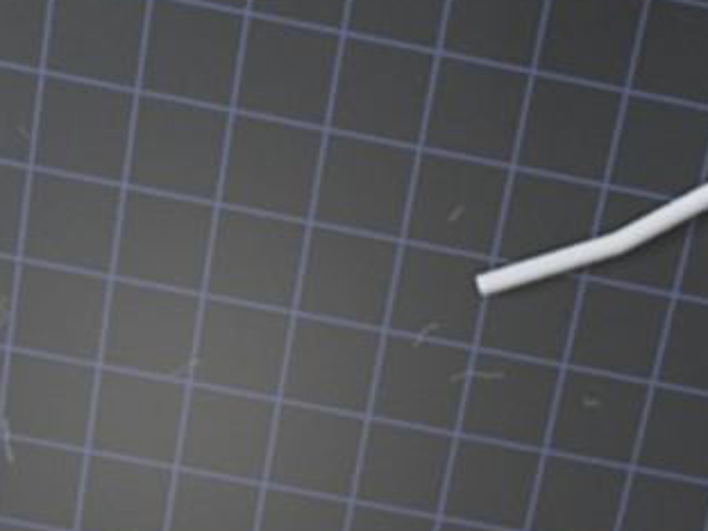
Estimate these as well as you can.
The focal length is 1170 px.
Estimate how far from the lens pixel (46, 89) is. Answer in a sentence.
Answer: The depth is 12.9 in.
For the log: distance between pixel (19, 71) and pixel (489, 100)? Tell me briefly.
Answer: Roughly 5.0 in in a straight line.
Say how far pixel (334, 275) is from pixel (690, 402). Tell me briefly.
Answer: 4.2 in
From the camera, how far is pixel (19, 71)? Answer in a sentence.
Answer: The depth is 12.9 in.
Report the point-to-point distance between pixel (46, 89) and pixel (686, 144). Tell me briefly.
Answer: About 6.8 in, straight-line.
What's the distance from my viewpoint to pixel (509, 82)? Answer in a sentence.
Answer: It's roughly 12.5 in from the lens.
